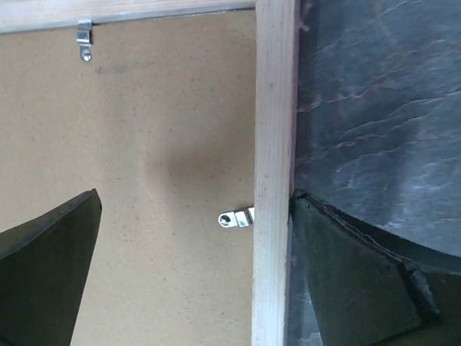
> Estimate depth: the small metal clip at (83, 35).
The image puts the small metal clip at (83, 35) at a depth of 17.7 cm.
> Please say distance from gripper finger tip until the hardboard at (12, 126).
Distance from the claw tips to the hardboard at (12, 126) is estimated at 13.1 cm.
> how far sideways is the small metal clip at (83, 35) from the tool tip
The TCP must translate sideways to align with the small metal clip at (83, 35), by 5.9 cm to the left.
